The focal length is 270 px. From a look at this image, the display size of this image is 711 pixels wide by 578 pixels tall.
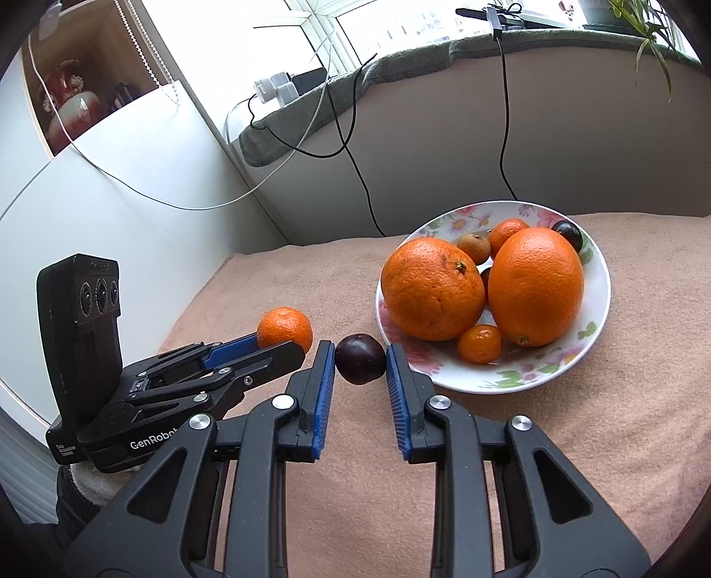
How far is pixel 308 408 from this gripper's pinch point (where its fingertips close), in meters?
0.055

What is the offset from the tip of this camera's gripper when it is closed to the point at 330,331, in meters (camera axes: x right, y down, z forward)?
(-0.026, 0.010, 0.122)

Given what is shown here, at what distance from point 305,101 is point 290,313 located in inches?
14.17

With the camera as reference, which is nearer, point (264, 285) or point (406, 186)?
point (264, 285)

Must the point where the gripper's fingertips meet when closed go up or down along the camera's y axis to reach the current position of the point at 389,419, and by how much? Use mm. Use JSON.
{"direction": "down", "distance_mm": 58}

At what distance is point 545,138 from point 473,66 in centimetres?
13.6

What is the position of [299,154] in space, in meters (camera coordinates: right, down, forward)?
(-0.101, -0.223, 0.437)

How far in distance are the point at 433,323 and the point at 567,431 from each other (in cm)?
11.1

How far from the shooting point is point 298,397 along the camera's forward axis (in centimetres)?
8.5

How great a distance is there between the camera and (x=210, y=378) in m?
0.118

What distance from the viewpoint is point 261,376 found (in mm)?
134

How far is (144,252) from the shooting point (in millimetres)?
355

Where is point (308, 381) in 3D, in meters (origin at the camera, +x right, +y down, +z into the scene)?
(-0.018, 0.037, 0.094)

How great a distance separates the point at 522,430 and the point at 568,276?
9.8cm

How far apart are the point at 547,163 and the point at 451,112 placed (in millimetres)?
155

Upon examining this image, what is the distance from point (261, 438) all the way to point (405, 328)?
0.117 metres

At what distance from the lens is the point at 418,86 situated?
11.38 inches

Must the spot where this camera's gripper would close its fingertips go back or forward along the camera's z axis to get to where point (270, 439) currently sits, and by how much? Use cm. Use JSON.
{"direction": "back", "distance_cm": 6.7}

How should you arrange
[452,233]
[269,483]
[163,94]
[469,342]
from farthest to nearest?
[163,94]
[452,233]
[469,342]
[269,483]

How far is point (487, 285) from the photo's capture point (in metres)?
0.173

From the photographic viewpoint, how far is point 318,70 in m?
0.382

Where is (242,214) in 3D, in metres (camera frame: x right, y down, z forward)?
(-0.245, -0.140, 0.536)

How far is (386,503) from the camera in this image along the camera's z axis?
12.4 cm

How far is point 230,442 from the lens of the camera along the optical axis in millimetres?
63

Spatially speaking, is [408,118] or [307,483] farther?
[408,118]

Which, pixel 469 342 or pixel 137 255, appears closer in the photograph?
pixel 469 342

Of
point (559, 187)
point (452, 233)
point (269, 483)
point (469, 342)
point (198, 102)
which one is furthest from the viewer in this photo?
point (198, 102)
